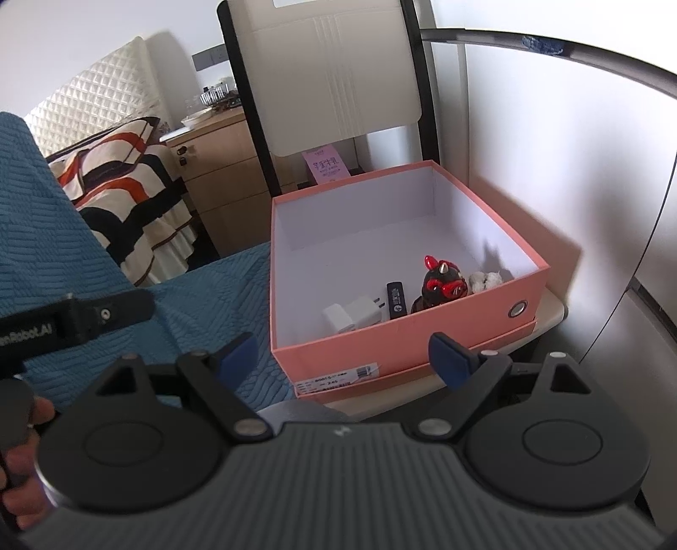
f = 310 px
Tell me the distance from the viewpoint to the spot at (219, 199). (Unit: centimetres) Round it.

112 centimetres

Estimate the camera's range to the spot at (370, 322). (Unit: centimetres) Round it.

41 centimetres

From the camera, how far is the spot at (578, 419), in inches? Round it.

2 inches

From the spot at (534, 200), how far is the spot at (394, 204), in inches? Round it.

11 inches

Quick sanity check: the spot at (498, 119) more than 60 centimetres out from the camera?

no

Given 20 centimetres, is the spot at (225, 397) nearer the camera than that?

yes

